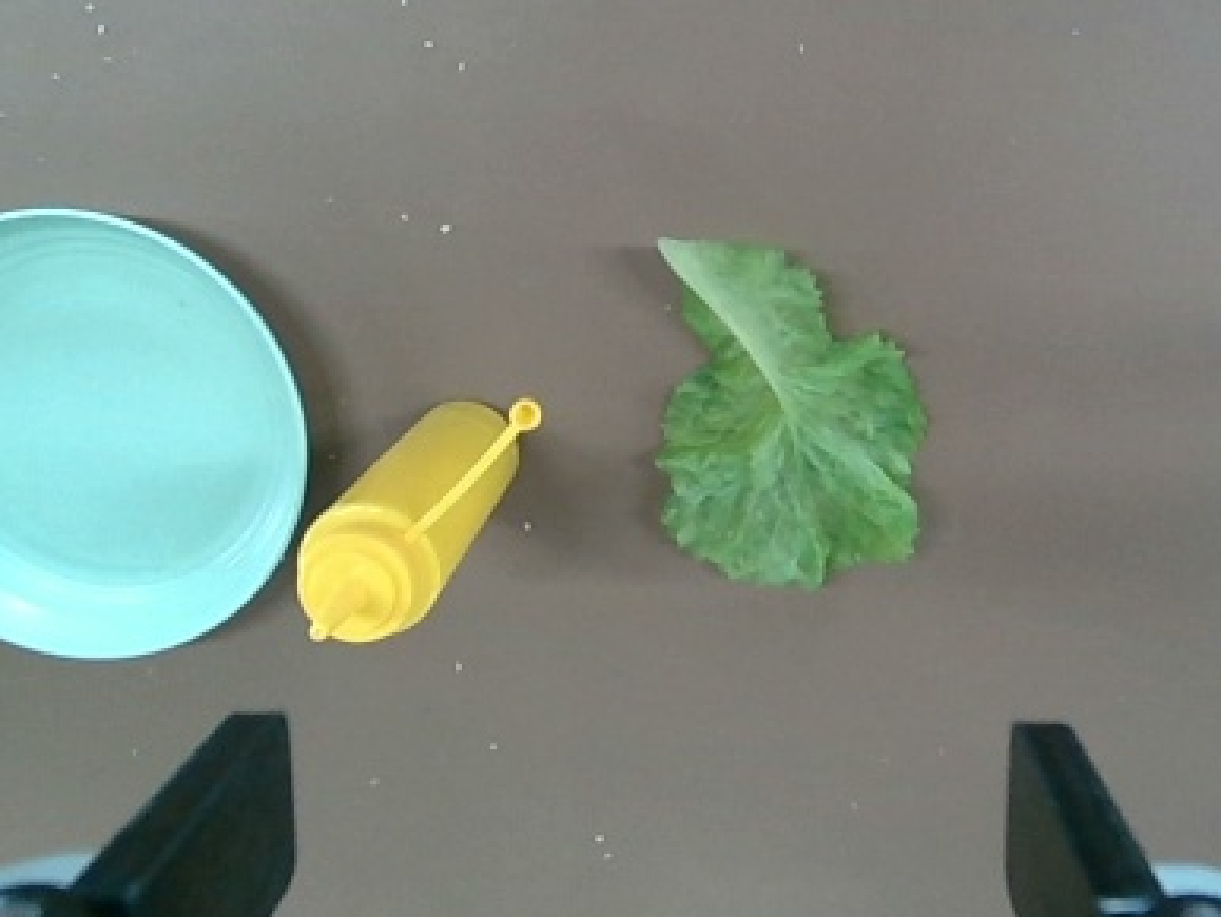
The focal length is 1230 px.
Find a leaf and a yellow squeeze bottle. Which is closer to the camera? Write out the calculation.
Leaf: at (792, 441), depth ≈ 52.2 cm
Yellow squeeze bottle: at (378, 554), depth ≈ 38.9 cm
Compare the depths: 38.9 < 52.2
Closer to the camera: yellow squeeze bottle
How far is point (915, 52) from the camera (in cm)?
50.7
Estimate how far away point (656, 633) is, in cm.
55.5
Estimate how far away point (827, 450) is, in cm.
52.6
